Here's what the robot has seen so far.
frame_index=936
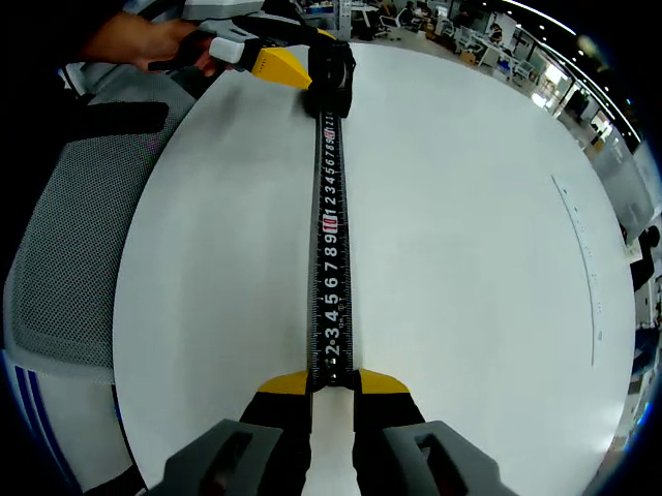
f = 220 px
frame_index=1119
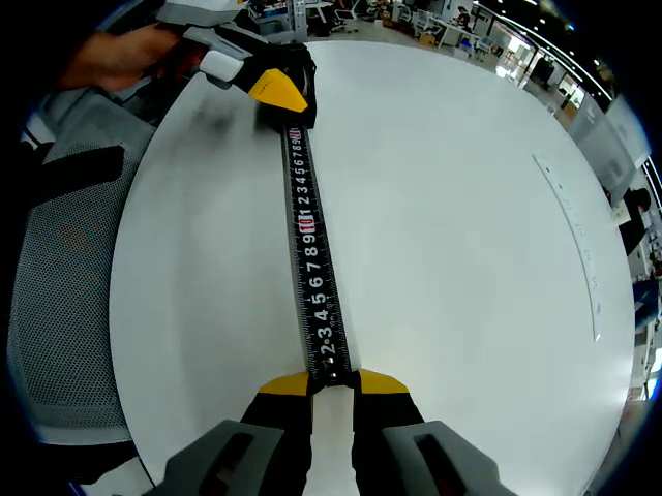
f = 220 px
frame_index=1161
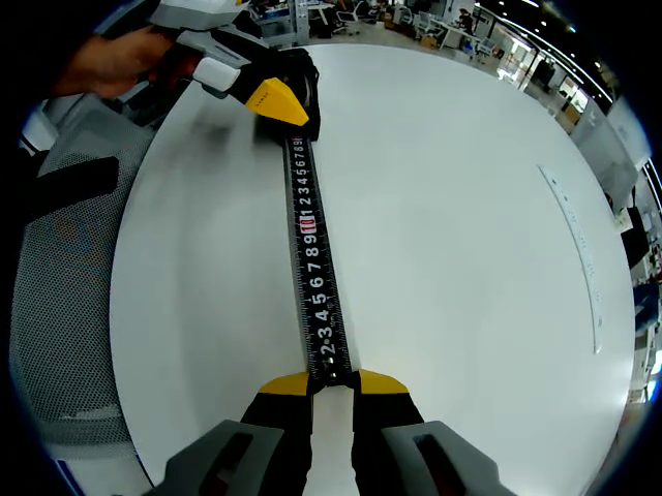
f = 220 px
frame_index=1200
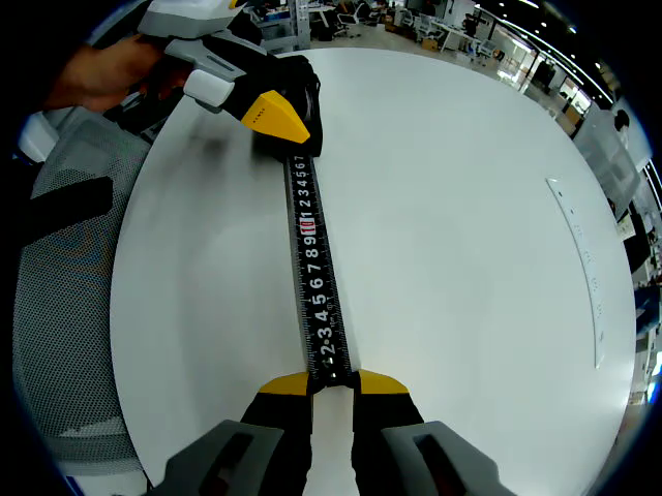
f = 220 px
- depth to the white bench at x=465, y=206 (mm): 165
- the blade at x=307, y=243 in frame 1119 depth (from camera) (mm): 128
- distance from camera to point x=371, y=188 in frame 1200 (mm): 168
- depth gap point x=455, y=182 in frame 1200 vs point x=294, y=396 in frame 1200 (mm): 97
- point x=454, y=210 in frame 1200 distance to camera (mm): 163
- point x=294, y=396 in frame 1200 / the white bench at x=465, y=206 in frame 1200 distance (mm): 191
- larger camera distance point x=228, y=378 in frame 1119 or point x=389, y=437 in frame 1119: point x=228, y=378 in frame 1119
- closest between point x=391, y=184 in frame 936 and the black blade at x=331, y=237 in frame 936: black blade at x=331, y=237 in frame 936
